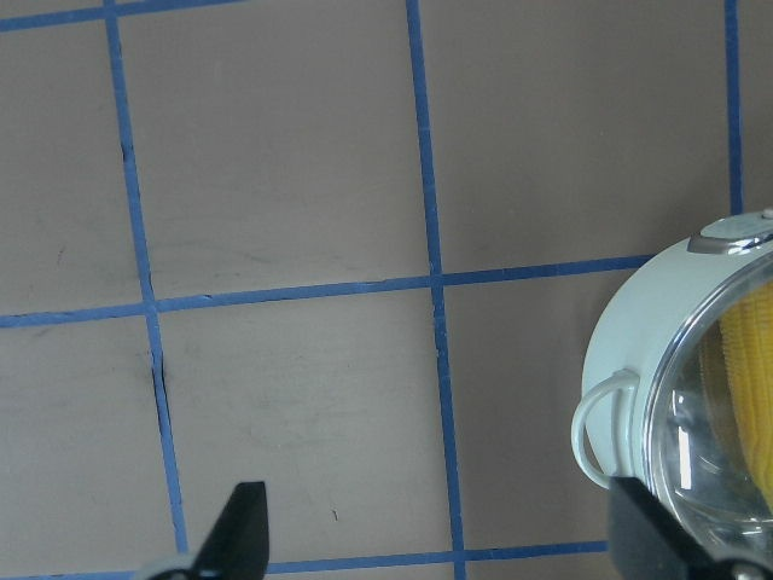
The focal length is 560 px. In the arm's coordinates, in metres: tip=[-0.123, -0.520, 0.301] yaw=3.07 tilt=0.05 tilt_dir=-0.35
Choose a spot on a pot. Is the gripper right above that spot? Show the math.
Pot: pixel (629, 364)
Going straight down, the gripper lands at: (423, 328)
Gap right in the picture ≈ 0.129 m
Gap up in the picture ≈ -0.007 m
Picture right, in the arm's axes = (cos(yaw), sin(yaw)) = (cos(3.07), sin(3.07)) = (-0.997, 0.072)
Picture up, in the arm's axes = (-sin(yaw), cos(yaw)) = (-0.072, -0.997)
Move = gap right × picture right + gap up × picture up = 0.129 × (-0.997, 0.072) + (-0.007) × (-0.072, -0.997) = (-0.128, 0.016) m
Target = tip + move = (-0.123, -0.520) + (-0.128, 0.016) = (-0.251, -0.504) m
Length of the move = √((-0.128)² + 0.016²) = 0.129 m
Lined up (within 0.02 m)? 0.129 ≥ 0.02, so no
